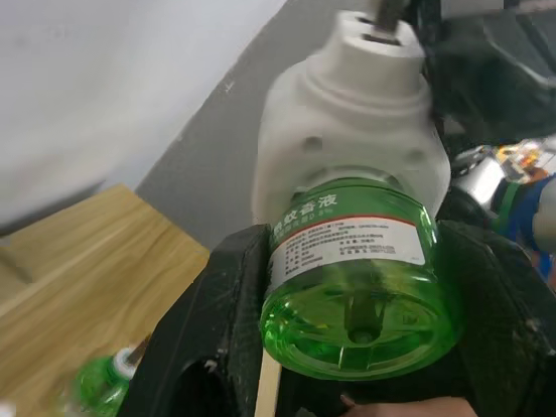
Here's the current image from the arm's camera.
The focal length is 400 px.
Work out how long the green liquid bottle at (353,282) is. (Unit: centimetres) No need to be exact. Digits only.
5

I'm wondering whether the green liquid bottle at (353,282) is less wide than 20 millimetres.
no

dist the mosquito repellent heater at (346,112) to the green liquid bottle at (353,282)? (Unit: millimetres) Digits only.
42

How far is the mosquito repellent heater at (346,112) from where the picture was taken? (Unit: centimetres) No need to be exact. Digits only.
10

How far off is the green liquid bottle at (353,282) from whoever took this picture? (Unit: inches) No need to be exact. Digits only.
3

